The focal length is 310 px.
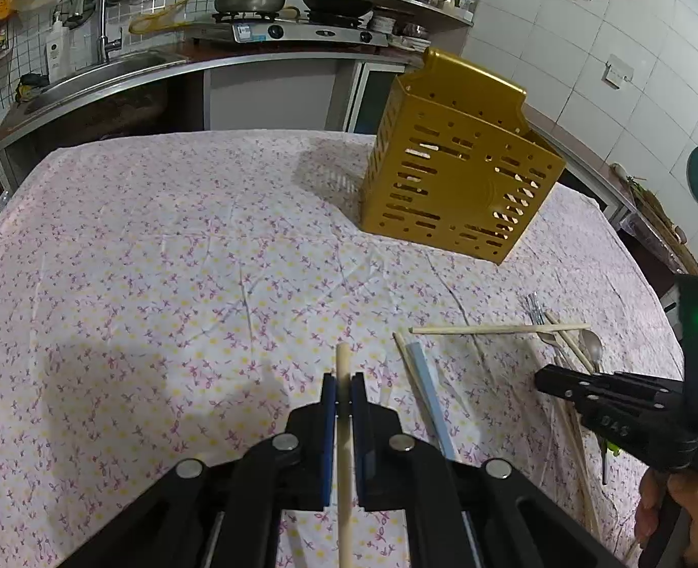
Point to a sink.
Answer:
(102, 71)

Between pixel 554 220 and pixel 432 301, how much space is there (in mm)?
320

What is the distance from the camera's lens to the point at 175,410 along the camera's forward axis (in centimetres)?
14.8

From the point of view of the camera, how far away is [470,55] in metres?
1.356

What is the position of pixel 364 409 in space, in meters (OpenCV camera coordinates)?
(0.005, 0.038, 0.090)

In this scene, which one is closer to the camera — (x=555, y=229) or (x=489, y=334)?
(x=489, y=334)

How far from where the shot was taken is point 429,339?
8.75 inches

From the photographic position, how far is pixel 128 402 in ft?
0.463

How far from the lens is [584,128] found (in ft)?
3.718

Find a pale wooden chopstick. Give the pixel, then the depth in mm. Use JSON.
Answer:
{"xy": [344, 454], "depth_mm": 108}

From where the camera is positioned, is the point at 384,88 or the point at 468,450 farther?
the point at 384,88

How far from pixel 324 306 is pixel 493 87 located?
0.254 m

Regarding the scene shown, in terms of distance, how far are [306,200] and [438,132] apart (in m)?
0.136

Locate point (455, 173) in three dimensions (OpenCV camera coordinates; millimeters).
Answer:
(84, -88, 229)

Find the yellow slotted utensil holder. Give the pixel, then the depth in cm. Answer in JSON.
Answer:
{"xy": [457, 189], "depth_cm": 24.1}

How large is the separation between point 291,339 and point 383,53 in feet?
4.381

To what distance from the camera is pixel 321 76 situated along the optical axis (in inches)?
38.96

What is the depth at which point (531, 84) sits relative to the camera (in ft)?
4.005

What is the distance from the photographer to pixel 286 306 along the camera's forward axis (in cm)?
21.0
